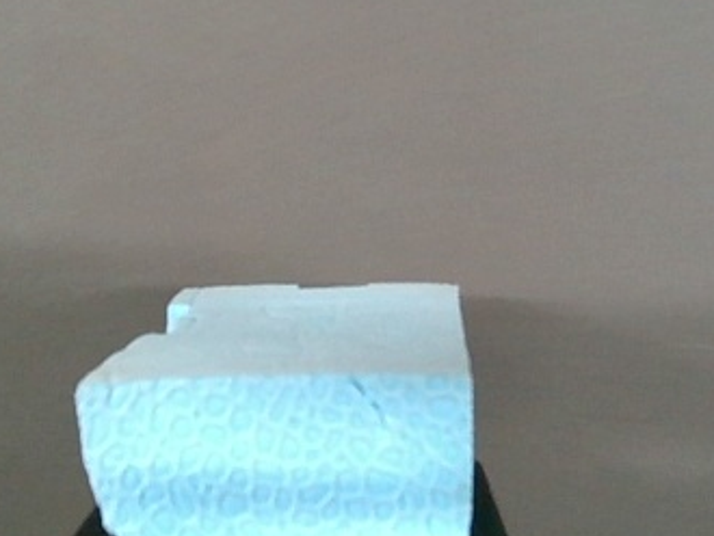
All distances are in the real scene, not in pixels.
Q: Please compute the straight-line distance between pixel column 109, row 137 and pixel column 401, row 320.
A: 95 mm
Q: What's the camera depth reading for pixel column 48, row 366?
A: 224 mm
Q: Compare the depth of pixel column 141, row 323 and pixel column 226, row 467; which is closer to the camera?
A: pixel column 226, row 467
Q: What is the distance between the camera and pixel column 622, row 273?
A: 213 mm
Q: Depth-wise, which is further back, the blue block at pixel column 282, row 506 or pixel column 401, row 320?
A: pixel column 401, row 320
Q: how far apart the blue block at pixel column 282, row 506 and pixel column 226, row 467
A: 10 mm
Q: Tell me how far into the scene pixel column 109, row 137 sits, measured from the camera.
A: 211 mm
